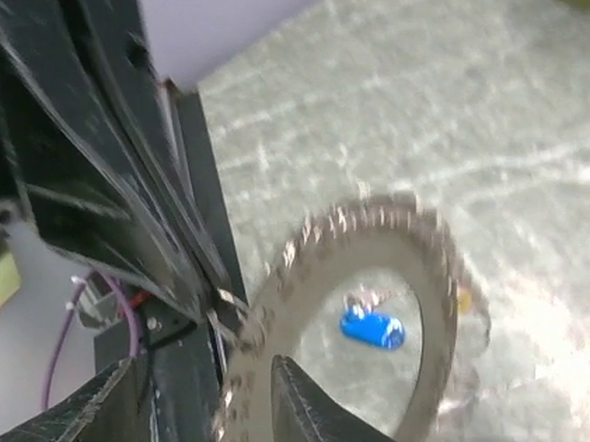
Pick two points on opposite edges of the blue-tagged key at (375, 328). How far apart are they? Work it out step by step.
Real size: about 4.7 cm
Edge pixels: (341, 319), (404, 337)
Apparent size = sqrt((404 - 341)^2 + (337 - 319)^2) = 66 px
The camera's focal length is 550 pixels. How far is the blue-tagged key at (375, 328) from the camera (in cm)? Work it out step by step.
Distance = focal length * real size / apparent size = 550 * 4.7 / 66 = 39.2 cm
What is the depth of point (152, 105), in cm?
16.7
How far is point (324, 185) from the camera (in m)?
0.49
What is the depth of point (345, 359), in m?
0.39
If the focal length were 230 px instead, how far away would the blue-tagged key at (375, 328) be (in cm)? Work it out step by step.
Distance = focal length * real size / apparent size = 230 * 4.7 / 66 = 16.4 cm
